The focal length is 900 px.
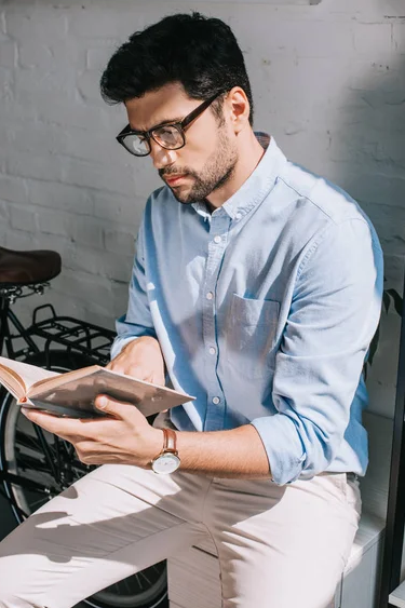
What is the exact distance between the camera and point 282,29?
2.06m

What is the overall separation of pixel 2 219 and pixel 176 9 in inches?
41.6

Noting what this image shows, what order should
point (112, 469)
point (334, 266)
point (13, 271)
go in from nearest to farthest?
1. point (334, 266)
2. point (112, 469)
3. point (13, 271)

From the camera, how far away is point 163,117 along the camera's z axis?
1624mm

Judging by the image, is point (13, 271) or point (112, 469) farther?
point (13, 271)

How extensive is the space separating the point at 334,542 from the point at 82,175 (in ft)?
4.70

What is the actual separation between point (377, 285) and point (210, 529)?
1.88 feet

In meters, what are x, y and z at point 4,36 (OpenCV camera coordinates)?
(-0.61, -0.82, 2.77)

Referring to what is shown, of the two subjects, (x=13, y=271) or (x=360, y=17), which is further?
(x=13, y=271)

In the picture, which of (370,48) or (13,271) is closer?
(370,48)

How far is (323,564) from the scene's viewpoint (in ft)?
5.31

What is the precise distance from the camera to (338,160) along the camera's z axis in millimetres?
2041

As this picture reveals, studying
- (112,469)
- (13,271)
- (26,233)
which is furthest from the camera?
(26,233)

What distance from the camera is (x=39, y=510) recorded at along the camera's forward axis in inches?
72.1

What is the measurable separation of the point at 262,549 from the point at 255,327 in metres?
0.40

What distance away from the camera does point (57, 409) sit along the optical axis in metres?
1.49

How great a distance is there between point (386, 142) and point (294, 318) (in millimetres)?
558

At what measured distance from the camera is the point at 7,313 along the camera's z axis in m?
2.49

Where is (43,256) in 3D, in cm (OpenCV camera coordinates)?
(-43, -13, 244)

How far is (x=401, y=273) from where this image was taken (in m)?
2.00

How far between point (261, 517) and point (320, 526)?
0.36ft

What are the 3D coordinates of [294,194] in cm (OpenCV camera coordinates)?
(17, -20, 167)

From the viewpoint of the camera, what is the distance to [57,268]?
247cm
